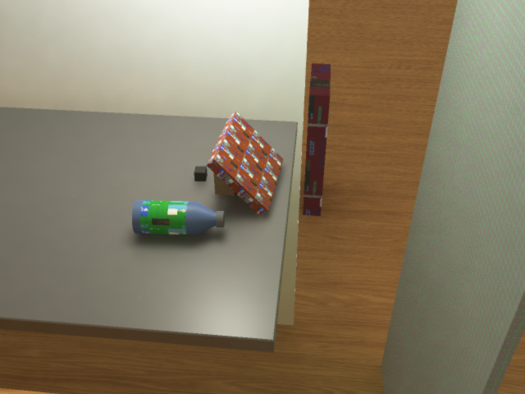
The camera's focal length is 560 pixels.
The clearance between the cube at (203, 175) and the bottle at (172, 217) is 123 millimeters.
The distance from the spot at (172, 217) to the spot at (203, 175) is 182 millimeters.
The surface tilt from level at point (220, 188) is 90°.
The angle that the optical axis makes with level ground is 38°.
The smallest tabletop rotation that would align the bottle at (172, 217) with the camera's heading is 87°.
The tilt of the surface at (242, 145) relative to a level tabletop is 46°.
